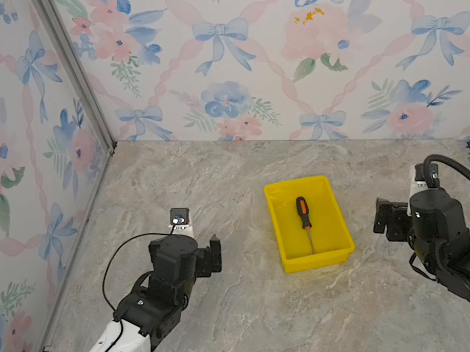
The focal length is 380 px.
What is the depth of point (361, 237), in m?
1.017
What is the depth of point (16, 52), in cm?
83.0
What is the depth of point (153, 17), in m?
0.946
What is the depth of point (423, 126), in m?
1.218
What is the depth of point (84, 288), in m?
0.927
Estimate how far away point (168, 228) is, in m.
1.031
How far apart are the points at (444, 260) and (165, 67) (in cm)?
85.0
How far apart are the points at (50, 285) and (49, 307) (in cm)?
5.3
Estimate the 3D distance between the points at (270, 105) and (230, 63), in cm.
18.0
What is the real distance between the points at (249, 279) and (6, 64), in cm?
70.3
